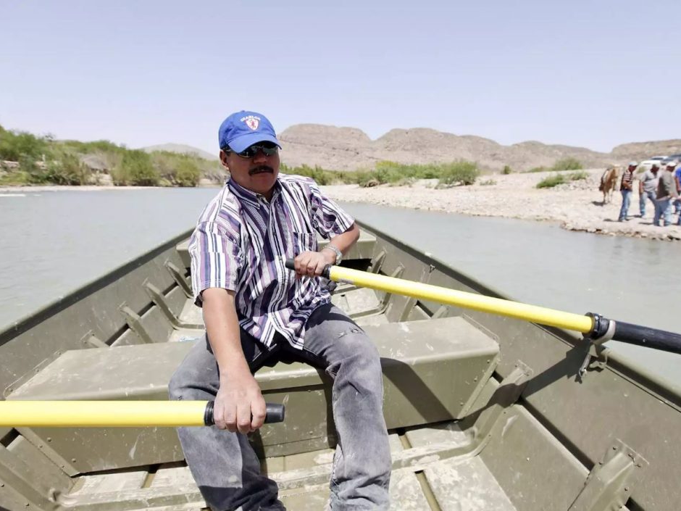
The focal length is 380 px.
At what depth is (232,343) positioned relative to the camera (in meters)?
1.40

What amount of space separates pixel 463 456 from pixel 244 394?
4.72ft

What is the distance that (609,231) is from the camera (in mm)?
11397

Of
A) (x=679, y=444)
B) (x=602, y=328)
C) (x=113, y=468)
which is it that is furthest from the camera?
(x=113, y=468)

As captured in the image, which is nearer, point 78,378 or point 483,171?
point 78,378

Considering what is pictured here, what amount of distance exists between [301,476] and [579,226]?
1302 centimetres

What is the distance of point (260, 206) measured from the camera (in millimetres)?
1829

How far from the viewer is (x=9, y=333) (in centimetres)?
183

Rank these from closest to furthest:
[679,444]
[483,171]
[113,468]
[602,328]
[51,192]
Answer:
1. [679,444]
2. [602,328]
3. [113,468]
4. [51,192]
5. [483,171]

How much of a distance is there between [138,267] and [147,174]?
3915 cm

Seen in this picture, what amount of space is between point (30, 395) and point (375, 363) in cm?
154

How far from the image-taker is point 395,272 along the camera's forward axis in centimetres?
399

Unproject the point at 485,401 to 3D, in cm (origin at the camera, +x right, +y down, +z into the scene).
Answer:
(82, 82, 214)

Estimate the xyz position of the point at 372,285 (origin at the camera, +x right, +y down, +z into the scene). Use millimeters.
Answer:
(149, 139, 1768)

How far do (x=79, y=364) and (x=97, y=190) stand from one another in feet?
117

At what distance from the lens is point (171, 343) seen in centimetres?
206

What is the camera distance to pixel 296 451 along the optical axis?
6.67 feet

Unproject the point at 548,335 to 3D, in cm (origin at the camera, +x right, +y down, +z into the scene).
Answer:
(106, 41, 194)

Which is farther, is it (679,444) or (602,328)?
(602,328)

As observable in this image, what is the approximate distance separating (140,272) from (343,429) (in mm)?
2683

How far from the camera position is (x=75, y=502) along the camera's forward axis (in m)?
1.72

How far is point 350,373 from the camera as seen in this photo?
1629 mm
